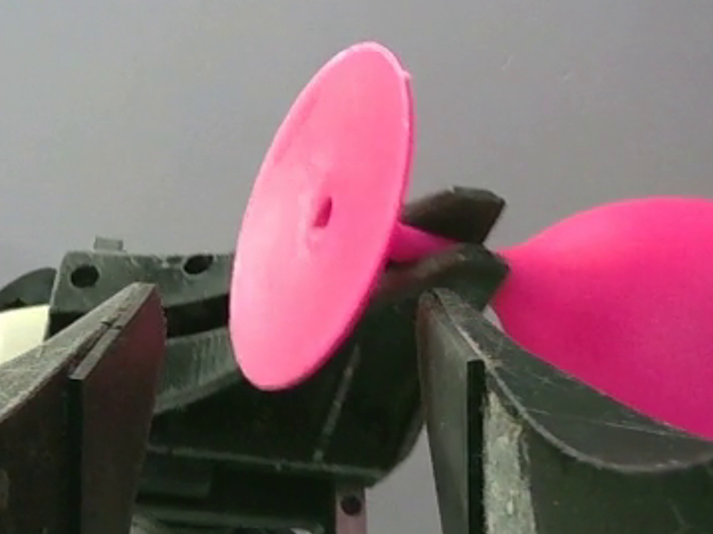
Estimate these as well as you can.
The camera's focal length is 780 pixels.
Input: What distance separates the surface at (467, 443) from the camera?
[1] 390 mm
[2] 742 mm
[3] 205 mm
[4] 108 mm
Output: 4
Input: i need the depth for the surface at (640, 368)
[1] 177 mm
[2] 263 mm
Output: 1
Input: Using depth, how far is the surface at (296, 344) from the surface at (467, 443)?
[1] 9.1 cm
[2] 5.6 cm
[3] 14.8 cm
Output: 2
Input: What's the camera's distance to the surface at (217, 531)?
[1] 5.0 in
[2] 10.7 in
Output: 2
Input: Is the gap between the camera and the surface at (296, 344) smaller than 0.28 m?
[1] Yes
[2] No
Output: 1
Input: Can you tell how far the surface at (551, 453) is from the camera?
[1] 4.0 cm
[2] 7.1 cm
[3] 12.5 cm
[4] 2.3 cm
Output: 2
